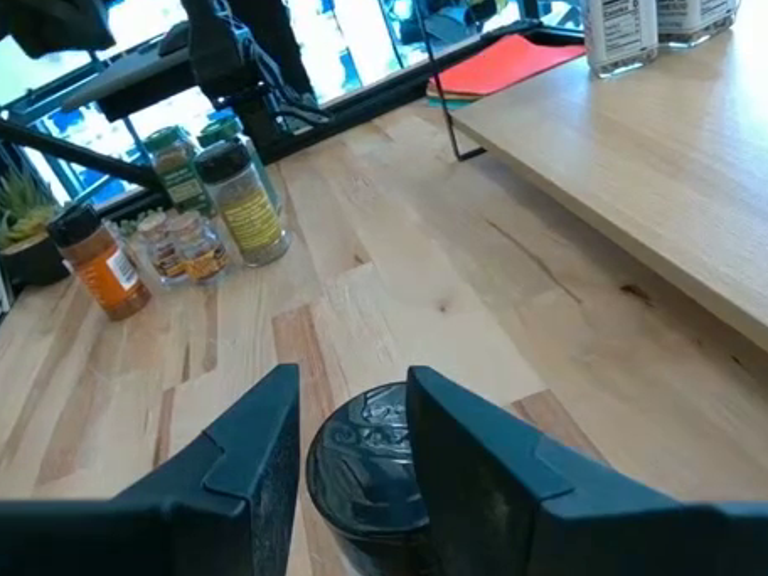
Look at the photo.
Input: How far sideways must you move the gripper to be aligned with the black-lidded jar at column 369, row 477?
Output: 0.3 centimeters right
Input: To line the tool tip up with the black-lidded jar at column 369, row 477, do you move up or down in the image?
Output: down
